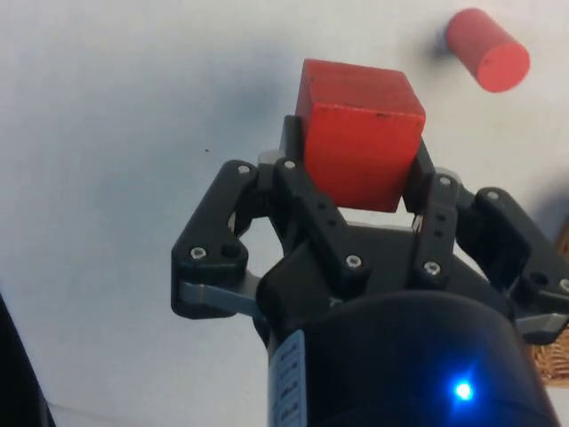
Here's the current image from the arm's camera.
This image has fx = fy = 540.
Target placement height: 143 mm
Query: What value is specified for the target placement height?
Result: The target placement height is 143 mm.
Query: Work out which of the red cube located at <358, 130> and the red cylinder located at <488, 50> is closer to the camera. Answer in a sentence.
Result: Between the red cube located at <358, 130> and the red cylinder located at <488, 50>, the one that comes first in depth is the red cube.
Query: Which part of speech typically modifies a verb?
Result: An adverb.
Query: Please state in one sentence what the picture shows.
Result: The picture shows a black robotic gripper grasping a red block over a light-coloured surface, with a red cylinder nearby.
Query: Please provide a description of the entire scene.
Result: A black robotic gripper with a glowing blue light holds a red block between its fingers above a pale surface. A red cylinder lies near the upper right, and part of a brown woven object is visible at the right edge.
